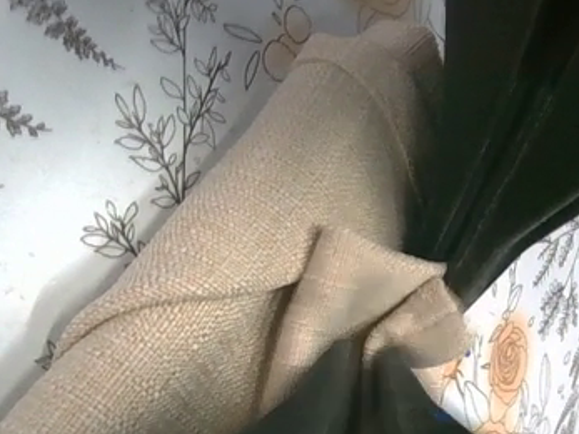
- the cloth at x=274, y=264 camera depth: 0.118 m
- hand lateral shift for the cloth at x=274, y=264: 0.016 m to the left
